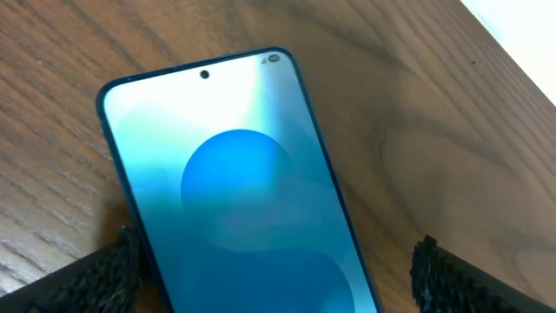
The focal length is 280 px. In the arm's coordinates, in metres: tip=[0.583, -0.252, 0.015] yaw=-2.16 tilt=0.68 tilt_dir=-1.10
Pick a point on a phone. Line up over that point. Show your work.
Phone: pixel (235, 191)
Spot straight below the gripper: (269, 251)
Gap right in the picture ~ -0.013 m
Gap up in the picture ~ 0.021 m
Picture right, in the arm's axes = (cos(yaw), sin(yaw)) = (cos(-2.16), sin(-2.16)) = (-0.556, -0.831)
Picture up, in the arm's axes = (-sin(yaw), cos(yaw)) = (0.831, -0.556)
Move = gap right * picture right + gap up * picture up = -0.013 * (-0.556, -0.831) + 0.021 * (0.831, -0.556) = (0.025, -0.001) m
Goal = tip + move = (0.583, -0.252) + (0.025, -0.001) = (0.608, -0.253) m
Distance to move = sqrt(0.025**2 + (-0.001)**2) = 0.025 m
Lined up already (within 0.02 m)? 0.025 >= 0.02, so no
